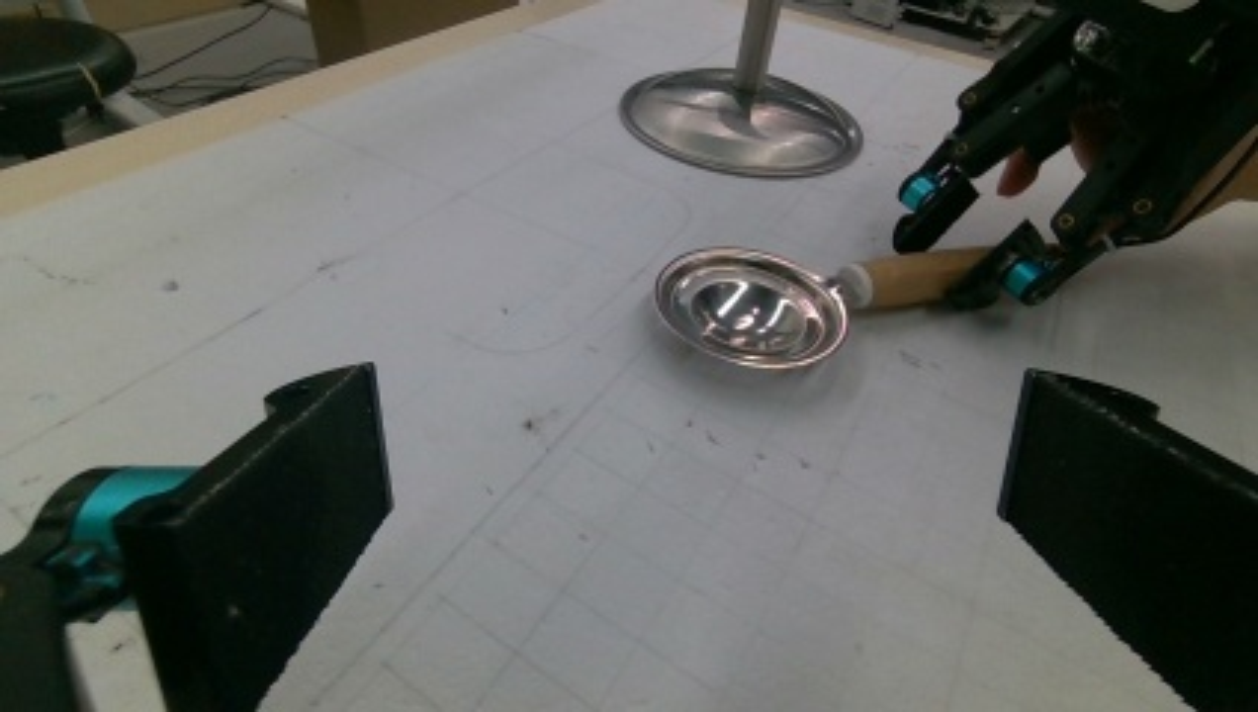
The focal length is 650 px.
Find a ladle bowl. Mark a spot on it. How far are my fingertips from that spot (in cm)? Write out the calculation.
Where the fingertips would meet: pixel (684, 399), depth ≈ 11.4 cm
Ladle bowl: pixel (752, 304), depth ≈ 25.0 cm
Forward = object depth - fingertip depth = 25.0 - 11.4 = 13.6 cm
Right of the fingertips ≈ 3.8 cm
Down from the fingertips ≈ -2.8 cm
Straight-line distance = √(forward² + right² + down²) = √(13.6² + 3.8² + (-2.8)²) = 14.4 cm
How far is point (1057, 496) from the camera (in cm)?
8.1
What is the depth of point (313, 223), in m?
0.28
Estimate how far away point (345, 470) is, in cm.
7.9
